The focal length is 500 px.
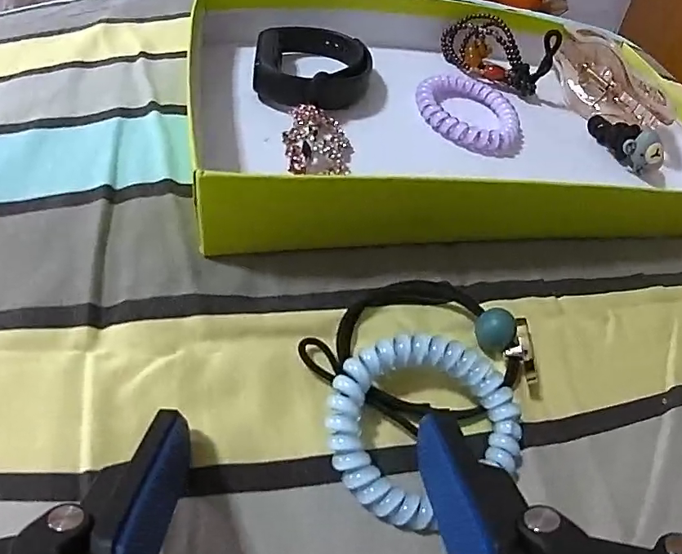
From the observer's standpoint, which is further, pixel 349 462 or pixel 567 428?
pixel 567 428

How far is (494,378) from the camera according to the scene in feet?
0.454

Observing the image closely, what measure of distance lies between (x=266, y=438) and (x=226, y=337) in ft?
0.105

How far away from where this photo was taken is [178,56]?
9.02 inches

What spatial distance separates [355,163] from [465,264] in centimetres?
5.9

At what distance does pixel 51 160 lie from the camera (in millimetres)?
173

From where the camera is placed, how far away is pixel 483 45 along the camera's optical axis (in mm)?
254

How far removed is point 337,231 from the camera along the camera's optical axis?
0.517 ft

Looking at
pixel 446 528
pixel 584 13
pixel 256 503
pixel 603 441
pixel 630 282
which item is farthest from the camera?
pixel 584 13

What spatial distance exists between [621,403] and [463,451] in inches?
3.36

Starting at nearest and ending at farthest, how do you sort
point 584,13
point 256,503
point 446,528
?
point 446,528, point 256,503, point 584,13

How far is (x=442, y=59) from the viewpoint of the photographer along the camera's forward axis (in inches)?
10.39

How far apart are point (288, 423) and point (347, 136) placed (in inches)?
4.85

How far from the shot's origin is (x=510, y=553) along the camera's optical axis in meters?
0.071

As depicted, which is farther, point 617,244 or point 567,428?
point 617,244

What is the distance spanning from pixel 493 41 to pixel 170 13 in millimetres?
191

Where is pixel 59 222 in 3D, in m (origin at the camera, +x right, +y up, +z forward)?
(-0.098, 0.020, 0.155)

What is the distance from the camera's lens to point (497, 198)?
0.157 m

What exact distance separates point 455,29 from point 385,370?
0.692 ft

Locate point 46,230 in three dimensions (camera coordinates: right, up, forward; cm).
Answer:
(-10.2, 1.7, 15.2)

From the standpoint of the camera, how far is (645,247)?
0.654 feet

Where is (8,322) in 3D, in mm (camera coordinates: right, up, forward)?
(-101, -14, 129)

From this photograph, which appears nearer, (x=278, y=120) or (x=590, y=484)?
(x=590, y=484)
